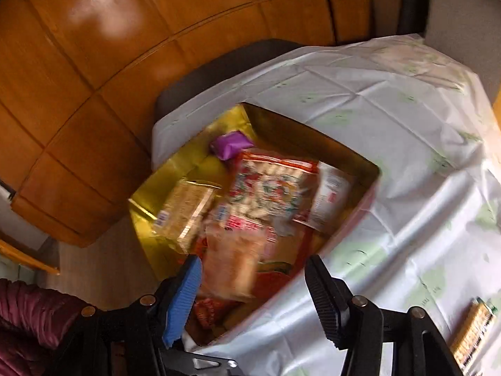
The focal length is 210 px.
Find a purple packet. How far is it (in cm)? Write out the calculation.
Position in the image: (232, 144)
Endpoints: (214, 153), (245, 136)
Span in pixels = √((245 − 214)² + (153 − 136)²) = 35 px
Physical span ≈ 6.0 cm
Distance = focal length × physical span ÷ span in pixels = 210 × 6.0 ÷ 35 = 36.0 cm
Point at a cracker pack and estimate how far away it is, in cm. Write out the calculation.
Position in the image: (188, 212)
Endpoints: (168, 240), (203, 181)
Span in pixels = √((203 − 168)² + (240 − 181)²) = 69 px
Physical span ≈ 10.2 cm
Distance = focal length × physical span ÷ span in pixels = 210 × 10.2 ÷ 69 = 31.0 cm
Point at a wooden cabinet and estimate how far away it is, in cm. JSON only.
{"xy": [118, 62], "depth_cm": 57.9}
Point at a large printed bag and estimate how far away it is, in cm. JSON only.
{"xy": [275, 191], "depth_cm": 26.7}
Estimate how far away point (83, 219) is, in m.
1.030
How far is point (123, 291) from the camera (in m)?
0.971
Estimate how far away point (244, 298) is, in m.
0.200
